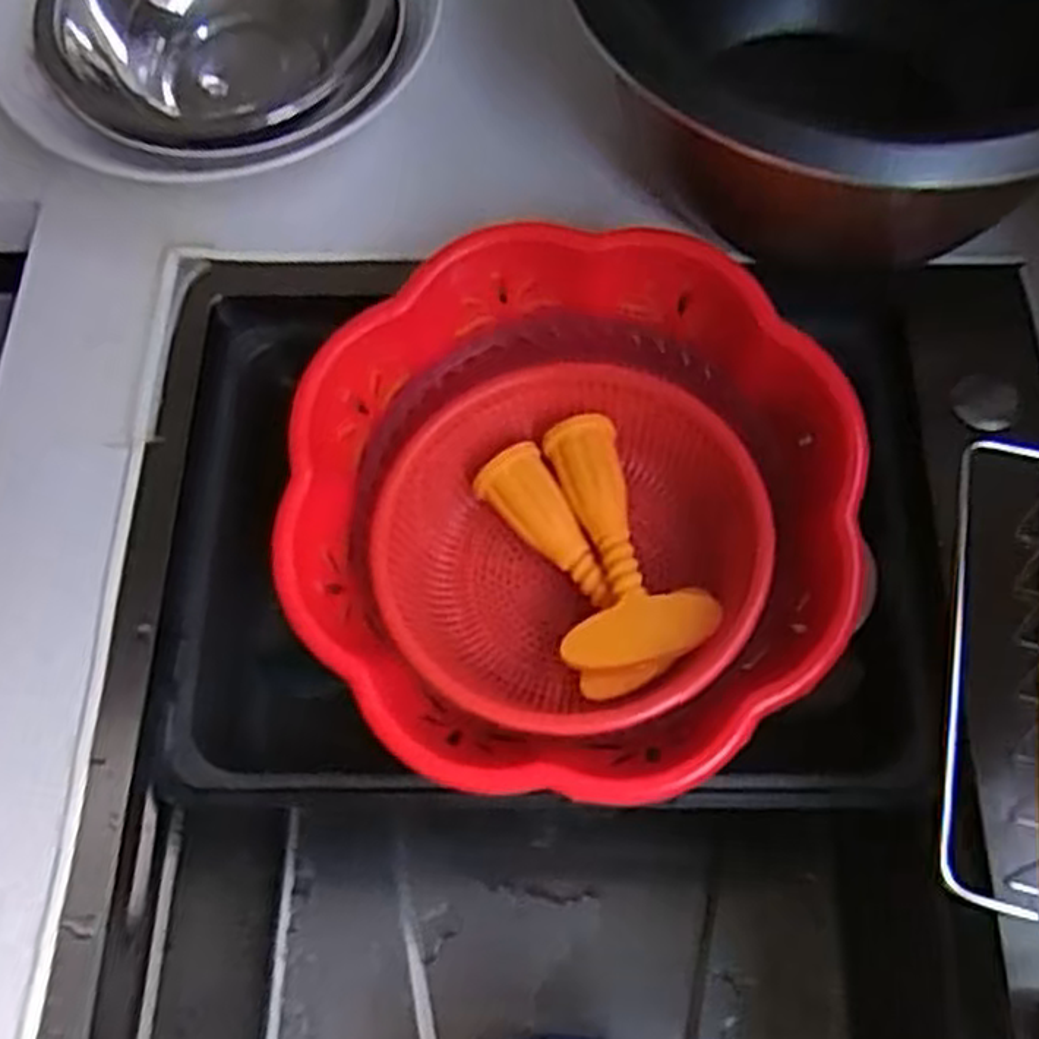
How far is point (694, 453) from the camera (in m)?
0.414
